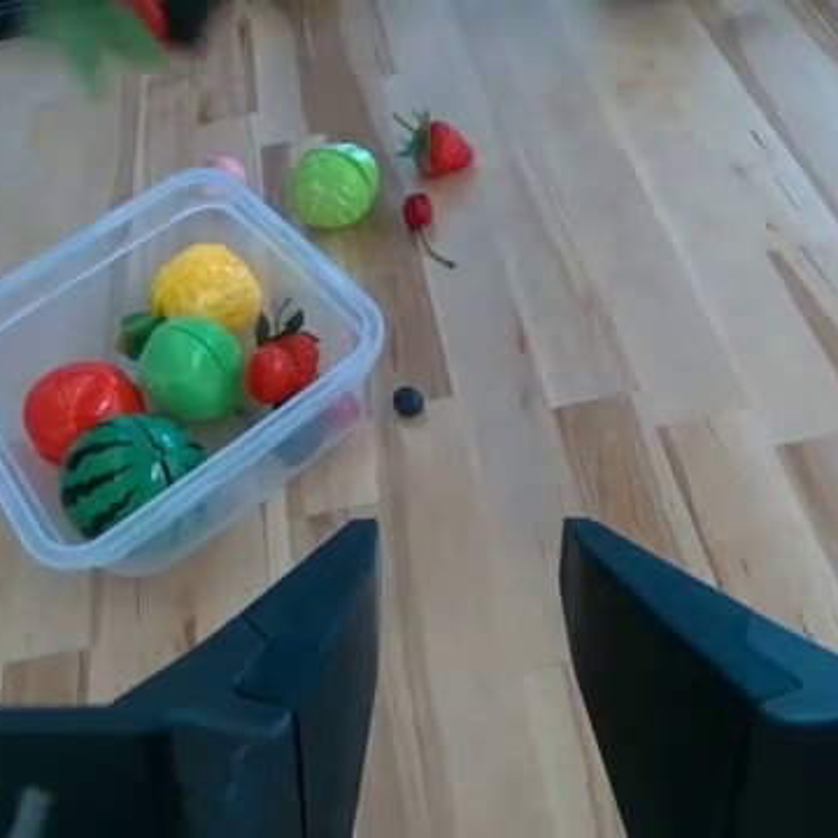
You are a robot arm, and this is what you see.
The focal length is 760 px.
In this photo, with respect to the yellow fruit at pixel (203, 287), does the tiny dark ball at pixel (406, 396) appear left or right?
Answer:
right
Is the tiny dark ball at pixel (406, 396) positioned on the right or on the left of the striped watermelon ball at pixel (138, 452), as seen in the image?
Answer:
right
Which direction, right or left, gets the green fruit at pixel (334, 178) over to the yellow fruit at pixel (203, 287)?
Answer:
left
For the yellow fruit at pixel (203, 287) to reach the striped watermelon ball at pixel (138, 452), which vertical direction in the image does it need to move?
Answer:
down
